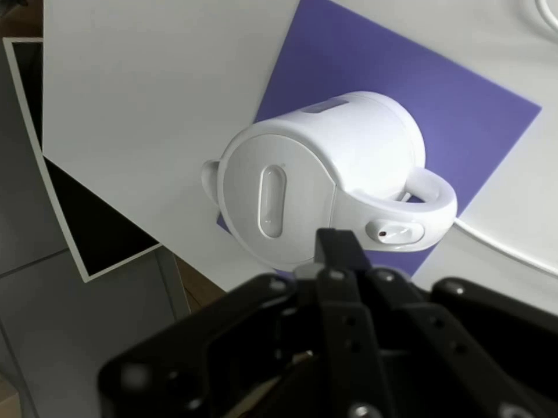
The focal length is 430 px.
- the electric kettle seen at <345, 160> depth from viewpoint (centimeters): 30.7
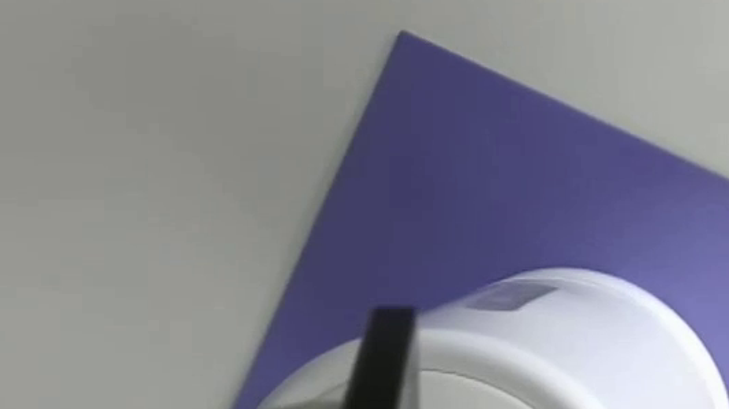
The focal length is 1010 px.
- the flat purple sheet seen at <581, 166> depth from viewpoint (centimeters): 41.2
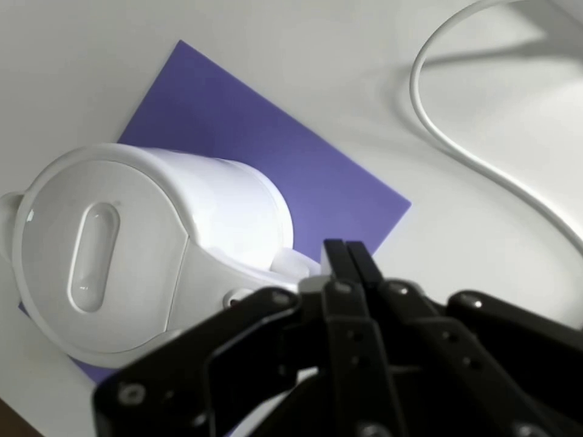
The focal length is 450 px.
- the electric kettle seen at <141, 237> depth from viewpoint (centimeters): 22.6
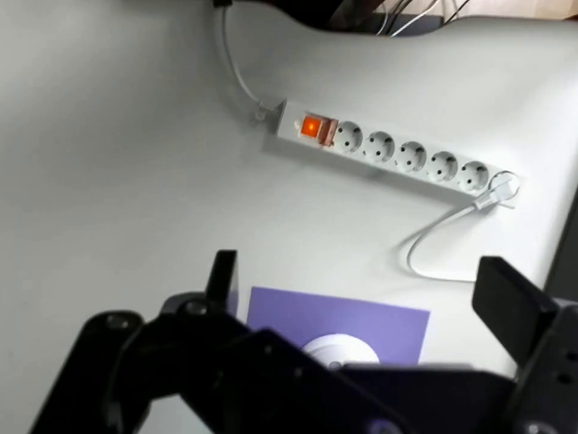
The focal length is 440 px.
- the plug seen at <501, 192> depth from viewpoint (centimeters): 55.9
